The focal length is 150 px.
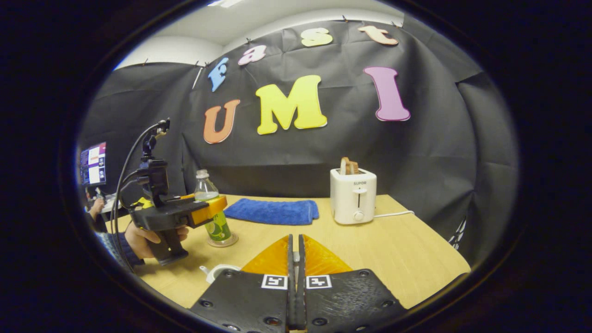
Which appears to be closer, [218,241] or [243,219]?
[218,241]

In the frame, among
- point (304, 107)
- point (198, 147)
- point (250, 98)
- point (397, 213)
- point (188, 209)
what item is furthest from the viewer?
point (198, 147)

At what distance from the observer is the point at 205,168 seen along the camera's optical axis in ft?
2.752

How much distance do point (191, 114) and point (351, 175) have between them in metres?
1.219

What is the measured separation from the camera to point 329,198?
0.641 m

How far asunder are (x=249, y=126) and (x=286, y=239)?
72.1 centimetres

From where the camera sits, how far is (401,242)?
24.2 cm

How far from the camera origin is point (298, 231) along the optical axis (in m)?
0.393

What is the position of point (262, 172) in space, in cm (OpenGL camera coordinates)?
(-17.0, -1.6, -71.2)

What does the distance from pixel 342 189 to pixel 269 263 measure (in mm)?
330

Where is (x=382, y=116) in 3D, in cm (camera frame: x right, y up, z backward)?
(33.3, 23.7, -47.8)

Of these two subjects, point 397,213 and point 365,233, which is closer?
point 365,233

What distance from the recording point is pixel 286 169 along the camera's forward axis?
26.36 inches

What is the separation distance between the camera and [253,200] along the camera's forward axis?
0.633 metres

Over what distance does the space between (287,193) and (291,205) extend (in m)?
0.148

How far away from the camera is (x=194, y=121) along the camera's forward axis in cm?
87.1

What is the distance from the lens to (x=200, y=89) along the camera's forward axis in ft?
2.890

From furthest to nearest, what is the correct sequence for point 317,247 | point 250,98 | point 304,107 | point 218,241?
point 250,98 → point 304,107 → point 218,241 → point 317,247

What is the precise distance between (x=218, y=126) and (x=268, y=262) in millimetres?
927

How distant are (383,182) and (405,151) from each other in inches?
7.18

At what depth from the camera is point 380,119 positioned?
1.589 ft

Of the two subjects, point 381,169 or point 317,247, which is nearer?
point 317,247

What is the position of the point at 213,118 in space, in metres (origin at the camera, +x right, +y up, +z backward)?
(-0.543, 0.383, -0.810)
